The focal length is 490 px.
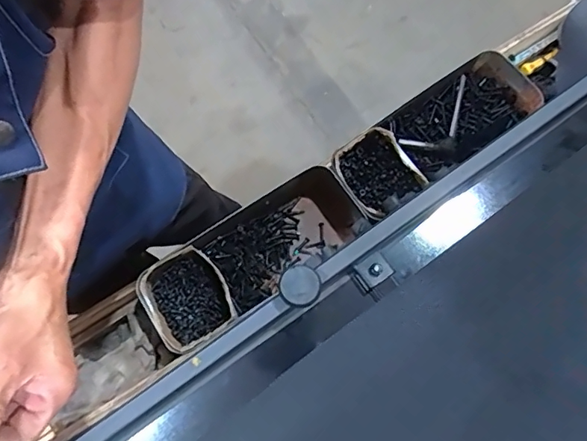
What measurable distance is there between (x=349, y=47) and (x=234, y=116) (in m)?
0.417

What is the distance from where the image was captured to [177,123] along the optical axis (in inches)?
56.34

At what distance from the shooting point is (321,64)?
144.4 centimetres

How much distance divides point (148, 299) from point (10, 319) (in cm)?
31.7

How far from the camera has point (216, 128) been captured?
1399mm

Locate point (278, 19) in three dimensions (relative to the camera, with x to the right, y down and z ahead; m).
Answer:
(-0.046, -0.597, 1.467)

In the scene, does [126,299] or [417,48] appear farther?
[417,48]

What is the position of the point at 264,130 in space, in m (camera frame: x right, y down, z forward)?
(-0.080, -0.245, 1.339)

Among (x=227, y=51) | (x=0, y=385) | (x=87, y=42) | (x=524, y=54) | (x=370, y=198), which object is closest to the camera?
(x=0, y=385)

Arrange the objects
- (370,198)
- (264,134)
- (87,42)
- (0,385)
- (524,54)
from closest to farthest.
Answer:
(0,385)
(87,42)
(370,198)
(524,54)
(264,134)

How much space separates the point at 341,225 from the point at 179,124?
846 millimetres

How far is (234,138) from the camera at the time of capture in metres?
1.381

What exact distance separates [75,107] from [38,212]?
0.085 m

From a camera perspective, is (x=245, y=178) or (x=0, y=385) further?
(x=245, y=178)

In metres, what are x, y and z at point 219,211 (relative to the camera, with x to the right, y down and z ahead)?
(-0.147, -0.017, 0.987)

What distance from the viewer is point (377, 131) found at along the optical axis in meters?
0.716

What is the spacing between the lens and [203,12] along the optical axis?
152.8 cm

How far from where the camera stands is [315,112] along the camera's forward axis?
1.419 meters

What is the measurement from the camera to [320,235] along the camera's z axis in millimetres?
743

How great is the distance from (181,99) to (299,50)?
0.371 m

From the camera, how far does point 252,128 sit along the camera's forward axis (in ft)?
4.422

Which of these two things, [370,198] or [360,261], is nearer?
[360,261]

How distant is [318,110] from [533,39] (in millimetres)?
678
